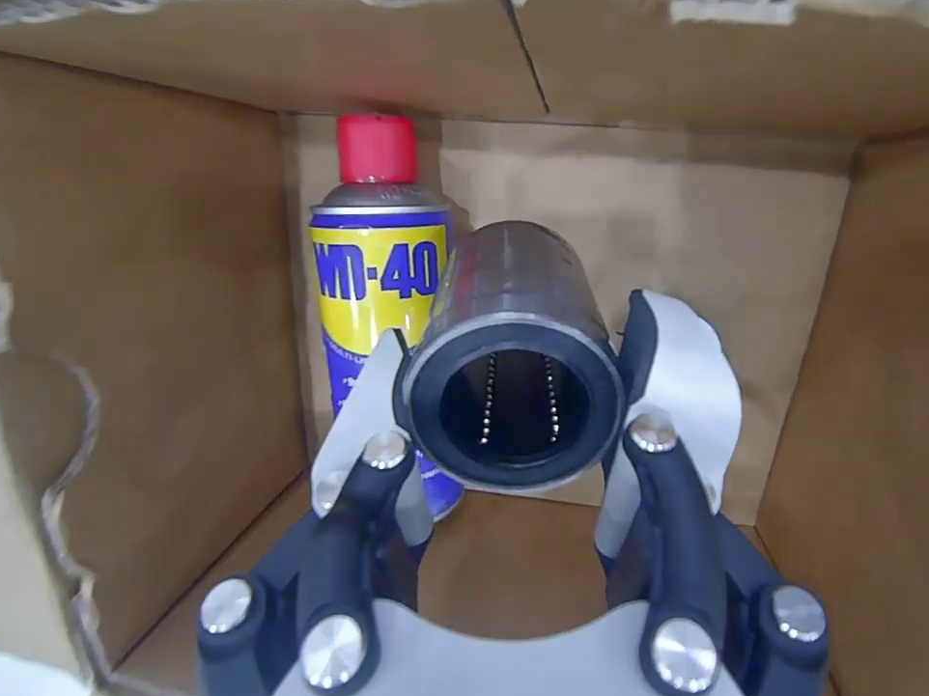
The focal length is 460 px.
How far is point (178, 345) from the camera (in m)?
0.189
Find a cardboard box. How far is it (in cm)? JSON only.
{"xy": [924, 280], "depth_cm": 15.9}
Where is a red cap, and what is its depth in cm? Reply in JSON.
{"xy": [375, 146], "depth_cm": 19.8}
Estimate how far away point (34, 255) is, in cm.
13.1
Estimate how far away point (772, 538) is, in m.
0.247
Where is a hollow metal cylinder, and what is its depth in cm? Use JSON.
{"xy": [512, 397], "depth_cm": 11.1}
